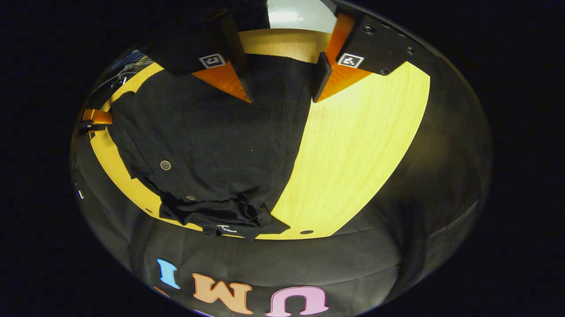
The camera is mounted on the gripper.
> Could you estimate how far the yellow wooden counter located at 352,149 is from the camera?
184 mm.
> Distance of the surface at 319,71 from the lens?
100 mm.
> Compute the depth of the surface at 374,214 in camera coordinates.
606 mm.
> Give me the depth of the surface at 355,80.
86 mm.
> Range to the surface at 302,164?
203 mm.
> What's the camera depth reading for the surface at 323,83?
98 mm.
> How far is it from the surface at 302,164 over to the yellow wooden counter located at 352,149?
78 mm.
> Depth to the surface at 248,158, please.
190 mm.
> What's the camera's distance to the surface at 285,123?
155 mm.
